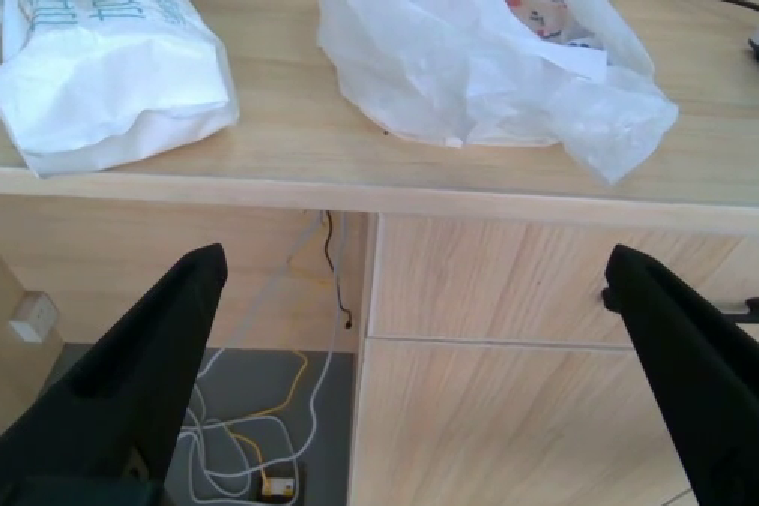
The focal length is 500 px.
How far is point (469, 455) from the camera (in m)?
0.563
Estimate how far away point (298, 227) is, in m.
0.958
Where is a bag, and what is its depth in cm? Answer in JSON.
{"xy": [469, 72], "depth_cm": 22.9}
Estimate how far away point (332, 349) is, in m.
1.284
